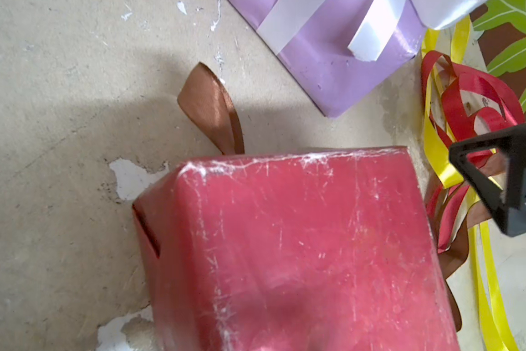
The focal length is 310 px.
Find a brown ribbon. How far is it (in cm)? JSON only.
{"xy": [206, 106], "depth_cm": 17.2}
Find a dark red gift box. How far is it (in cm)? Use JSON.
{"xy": [298, 284], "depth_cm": 11.2}
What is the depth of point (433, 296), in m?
0.16
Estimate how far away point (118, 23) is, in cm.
16.9
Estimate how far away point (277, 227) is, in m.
0.11
